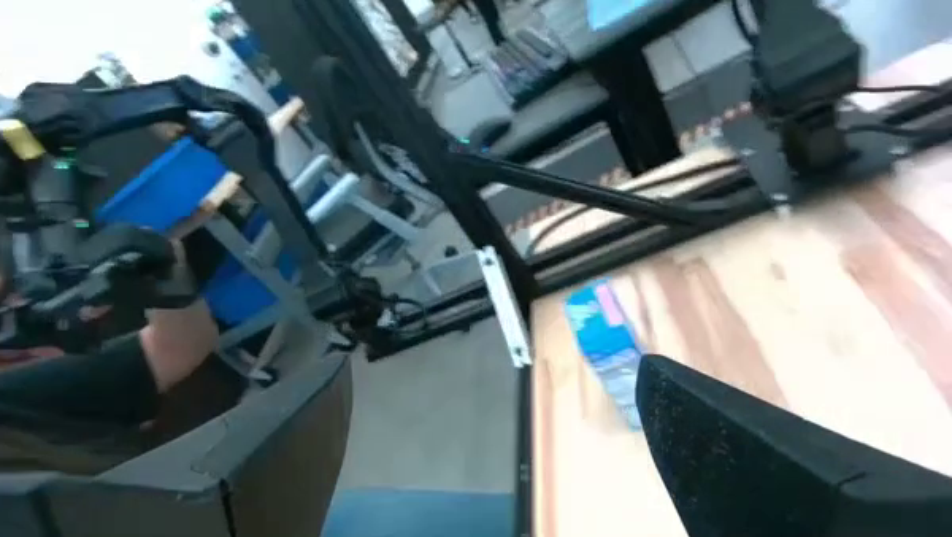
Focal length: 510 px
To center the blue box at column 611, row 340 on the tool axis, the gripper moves 119 millimeters to the right and 129 millimeters down.
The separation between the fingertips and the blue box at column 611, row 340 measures 331 millimeters.
